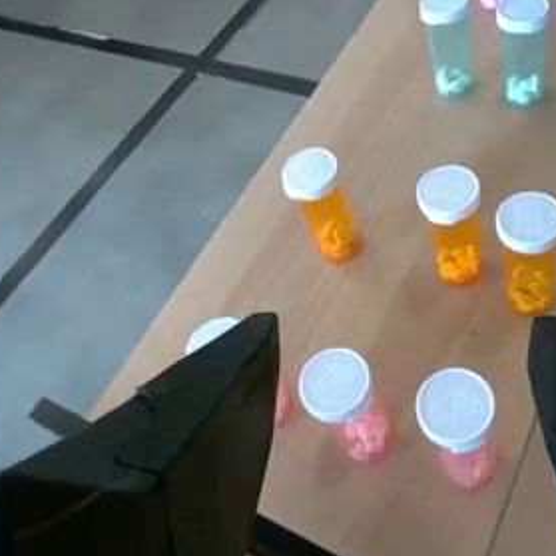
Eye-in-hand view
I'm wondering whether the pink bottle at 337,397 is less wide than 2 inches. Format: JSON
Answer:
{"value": true}
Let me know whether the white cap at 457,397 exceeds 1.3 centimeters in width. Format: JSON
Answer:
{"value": true}
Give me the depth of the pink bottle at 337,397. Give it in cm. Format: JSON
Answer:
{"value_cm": 23.0}
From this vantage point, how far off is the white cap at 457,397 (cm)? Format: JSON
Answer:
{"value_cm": 21.9}
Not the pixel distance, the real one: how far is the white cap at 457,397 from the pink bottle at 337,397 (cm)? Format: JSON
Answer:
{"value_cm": 4.3}
